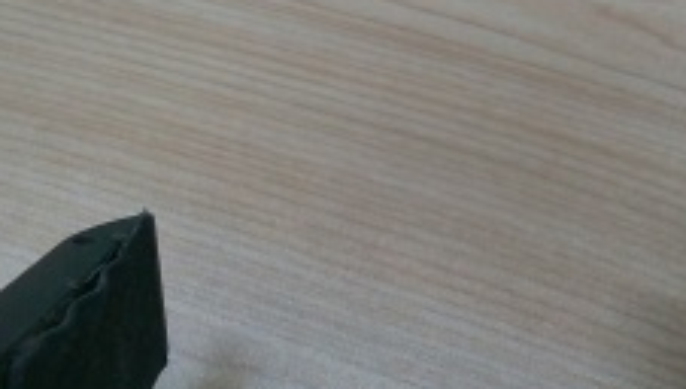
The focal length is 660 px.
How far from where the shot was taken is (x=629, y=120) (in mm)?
129

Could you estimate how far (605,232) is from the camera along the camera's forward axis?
11.7cm

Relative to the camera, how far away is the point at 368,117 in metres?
0.135

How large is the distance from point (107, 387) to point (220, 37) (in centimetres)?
9.5

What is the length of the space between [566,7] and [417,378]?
0.092m

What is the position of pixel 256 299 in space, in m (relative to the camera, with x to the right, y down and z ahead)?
(-0.015, 0.018, 0.116)

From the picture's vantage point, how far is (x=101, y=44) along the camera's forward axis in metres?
0.153

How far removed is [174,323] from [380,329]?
0.116 ft

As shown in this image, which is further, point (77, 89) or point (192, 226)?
point (77, 89)

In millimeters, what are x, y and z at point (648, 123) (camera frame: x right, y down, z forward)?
(61, -14, 128)

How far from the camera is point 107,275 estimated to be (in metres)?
0.076

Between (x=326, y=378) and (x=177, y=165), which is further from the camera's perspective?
(x=177, y=165)

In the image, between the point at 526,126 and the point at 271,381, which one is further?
the point at 526,126

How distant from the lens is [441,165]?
127mm

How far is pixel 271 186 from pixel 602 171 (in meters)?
0.063

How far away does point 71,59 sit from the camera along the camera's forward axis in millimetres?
151

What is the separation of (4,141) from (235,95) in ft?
0.157

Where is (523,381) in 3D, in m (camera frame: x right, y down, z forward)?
(0.029, 0.030, 0.104)

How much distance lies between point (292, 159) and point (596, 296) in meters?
0.062

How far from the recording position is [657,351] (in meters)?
0.104

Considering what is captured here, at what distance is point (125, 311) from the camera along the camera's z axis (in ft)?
0.262
